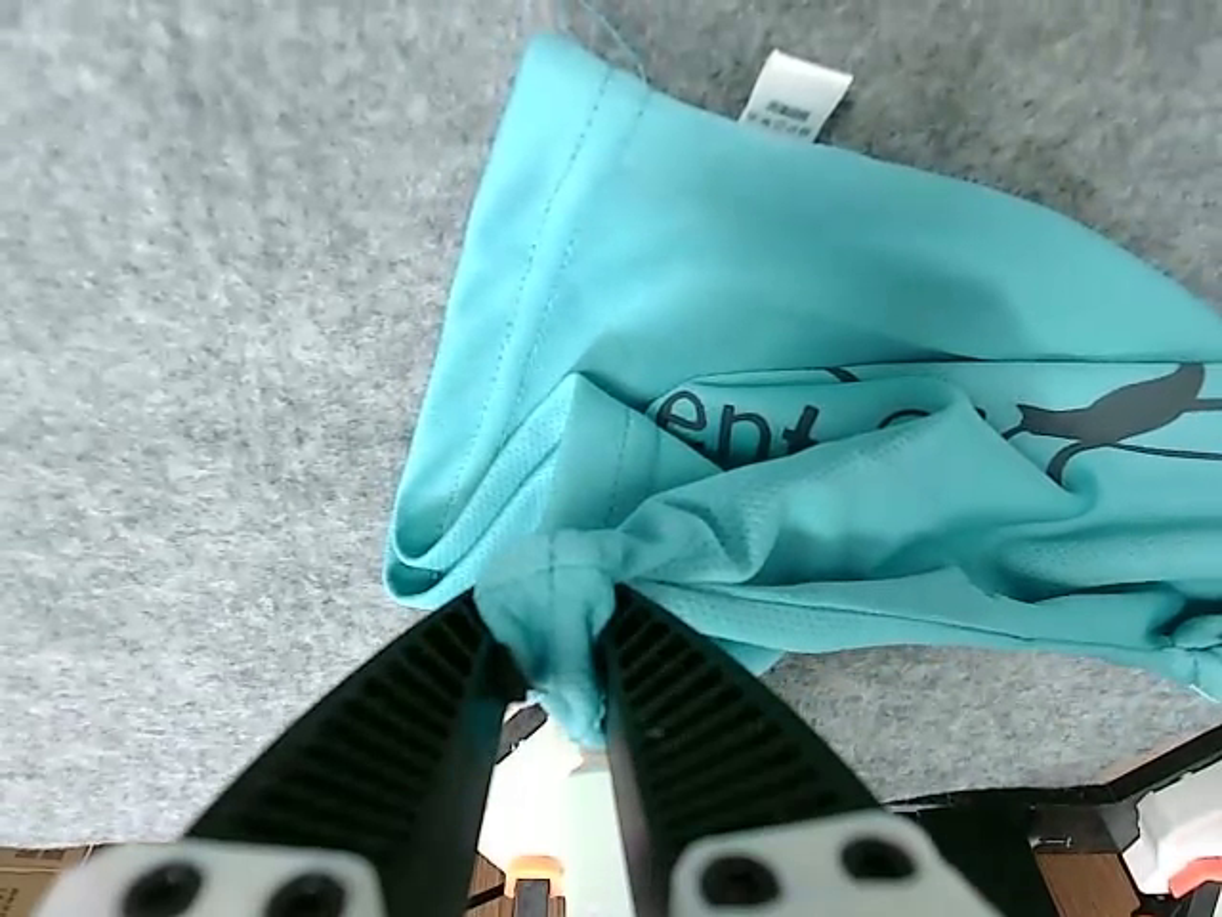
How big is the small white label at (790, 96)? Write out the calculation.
Actual size ≈ 1.3 cm
Edge pixels: (755, 85), (833, 110)
Size in the image = √((833 − 755)² + (110 − 85)²) = 82 px
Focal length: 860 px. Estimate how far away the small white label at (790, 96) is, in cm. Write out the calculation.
Depth = focal length × actual size / size in the image = 860 × 1.3 / 82 = 13.6 cm
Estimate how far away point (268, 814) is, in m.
0.082
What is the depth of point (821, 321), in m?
0.165
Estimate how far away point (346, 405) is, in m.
0.182
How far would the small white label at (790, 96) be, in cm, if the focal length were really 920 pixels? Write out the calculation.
Depth = focal length × actual size / size in the image = 920 × 1.3 / 82 = 14.6 cm
